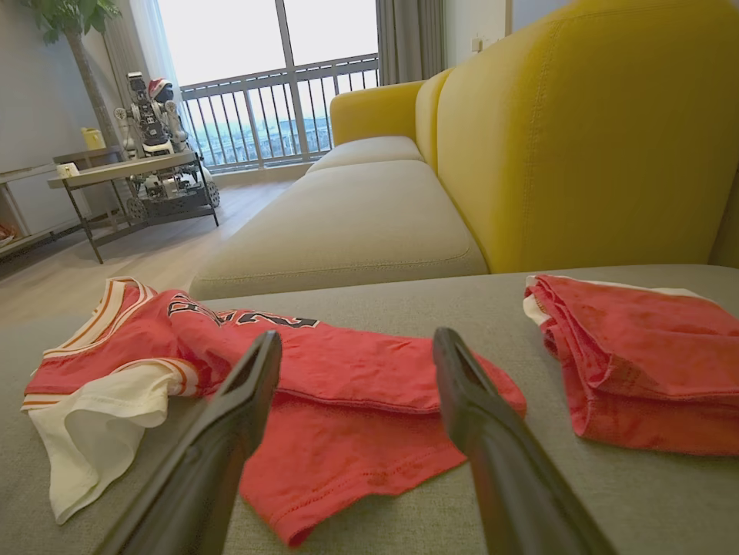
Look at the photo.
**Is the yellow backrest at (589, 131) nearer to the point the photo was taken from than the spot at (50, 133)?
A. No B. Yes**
B

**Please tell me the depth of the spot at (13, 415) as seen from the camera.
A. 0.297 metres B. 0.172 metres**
A

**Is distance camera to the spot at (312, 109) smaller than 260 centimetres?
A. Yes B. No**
B

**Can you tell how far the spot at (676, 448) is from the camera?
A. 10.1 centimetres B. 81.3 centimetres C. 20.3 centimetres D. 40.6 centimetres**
C

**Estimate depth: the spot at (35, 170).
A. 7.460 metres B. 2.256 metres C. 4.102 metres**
B

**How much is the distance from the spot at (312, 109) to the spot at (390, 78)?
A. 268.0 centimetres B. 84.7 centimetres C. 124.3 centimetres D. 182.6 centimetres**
B

